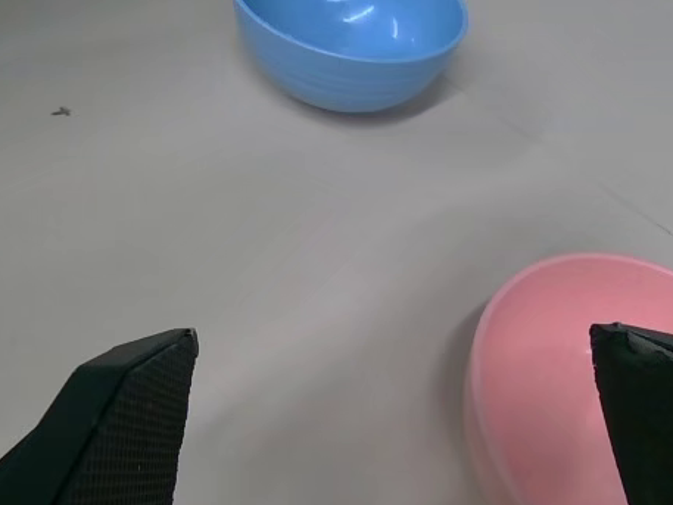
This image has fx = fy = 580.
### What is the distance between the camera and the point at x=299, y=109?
35.0 cm or so.

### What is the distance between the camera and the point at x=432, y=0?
36.6 cm or so.

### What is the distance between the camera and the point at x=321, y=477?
21.8 cm or so.

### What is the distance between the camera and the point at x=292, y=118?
34.3 cm or so.

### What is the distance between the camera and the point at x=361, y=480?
22.0 cm or so.

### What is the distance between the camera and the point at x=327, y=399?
23.9 cm or so.

